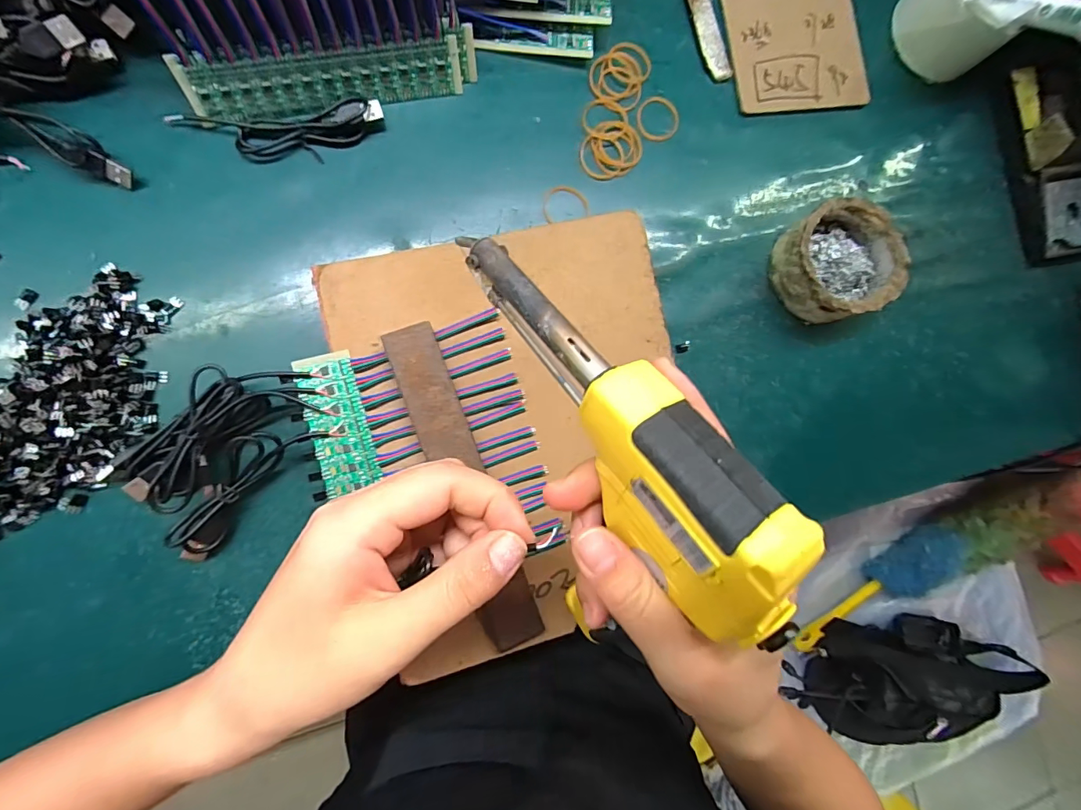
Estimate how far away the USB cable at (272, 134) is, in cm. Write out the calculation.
Opposite edges: (165, 123), (380, 104)
Actual size ≈ 13.8 cm
Apparent size = √((380 - 165)² + (123 - 104)²) = 216 px
Focal length ≈ 460 px
Distance = focal length · actual size / apparent size = 460 · 13.8 / 216 = 29.4 cm
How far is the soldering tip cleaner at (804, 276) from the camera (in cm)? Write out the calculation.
Opposite edges: (768, 260), (910, 260)
Actual size ≈ 10.4 cm
Apparent size = 910 - 768 = 142 px
Distance = focal length · actual size / apparent size = 460 · 10.4 / 142 = 33.7 cm
